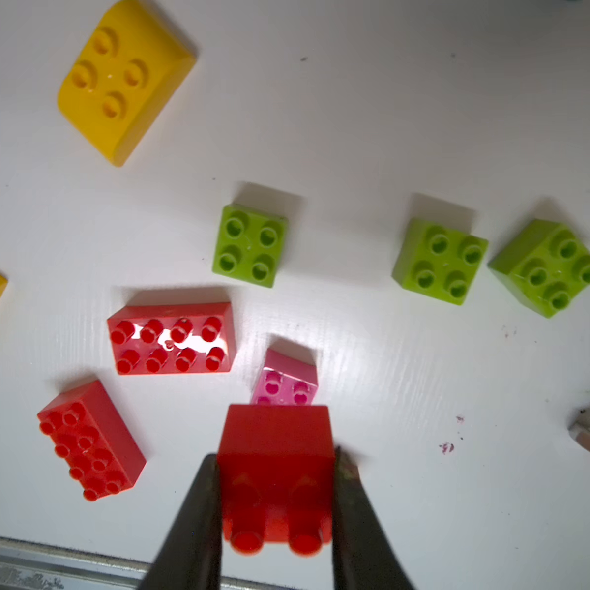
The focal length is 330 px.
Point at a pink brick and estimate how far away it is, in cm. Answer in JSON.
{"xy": [287, 380], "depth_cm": 17.8}
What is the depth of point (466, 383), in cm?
19.5
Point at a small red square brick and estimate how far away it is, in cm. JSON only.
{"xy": [276, 434], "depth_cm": 9.1}
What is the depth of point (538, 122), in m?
0.159
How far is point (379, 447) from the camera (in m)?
0.208
